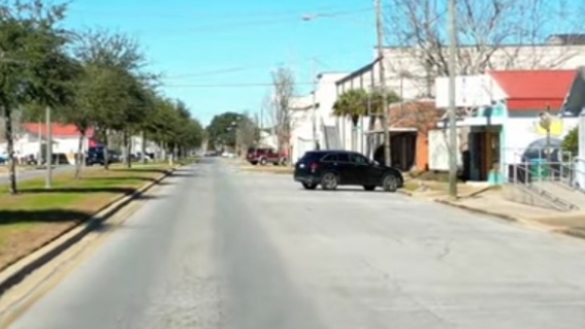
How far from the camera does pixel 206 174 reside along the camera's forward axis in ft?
230

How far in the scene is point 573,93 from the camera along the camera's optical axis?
3845 centimetres

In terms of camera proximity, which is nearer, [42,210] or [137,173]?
[42,210]

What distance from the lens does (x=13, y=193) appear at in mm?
35372

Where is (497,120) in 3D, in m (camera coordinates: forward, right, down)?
(48.67, 8.50, -1.85)

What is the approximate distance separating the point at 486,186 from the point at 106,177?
1787cm

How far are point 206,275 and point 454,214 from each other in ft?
56.4

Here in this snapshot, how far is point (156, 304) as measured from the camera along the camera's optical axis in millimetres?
12852

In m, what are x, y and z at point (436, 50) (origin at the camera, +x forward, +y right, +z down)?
(58.95, 7.28, -5.82)

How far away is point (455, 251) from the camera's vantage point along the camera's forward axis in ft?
65.4

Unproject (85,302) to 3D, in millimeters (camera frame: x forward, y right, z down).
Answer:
(12996, -2372, 1585)

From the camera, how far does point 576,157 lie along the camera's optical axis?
39.2 m

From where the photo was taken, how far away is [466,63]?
61477 millimetres

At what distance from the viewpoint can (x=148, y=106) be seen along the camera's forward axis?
204 ft

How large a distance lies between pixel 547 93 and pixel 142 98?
21.6 metres

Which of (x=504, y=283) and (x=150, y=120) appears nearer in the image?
(x=504, y=283)

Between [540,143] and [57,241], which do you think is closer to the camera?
[57,241]

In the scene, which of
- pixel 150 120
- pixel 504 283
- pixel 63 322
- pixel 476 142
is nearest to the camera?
pixel 63 322

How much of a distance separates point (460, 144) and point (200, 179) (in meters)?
13.2

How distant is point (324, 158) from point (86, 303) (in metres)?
35.0

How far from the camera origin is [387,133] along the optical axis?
2307 inches

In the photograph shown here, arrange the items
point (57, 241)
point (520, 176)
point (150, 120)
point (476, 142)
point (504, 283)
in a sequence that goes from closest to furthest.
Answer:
point (504, 283) → point (57, 241) → point (520, 176) → point (476, 142) → point (150, 120)

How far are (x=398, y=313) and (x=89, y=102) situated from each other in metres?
42.6
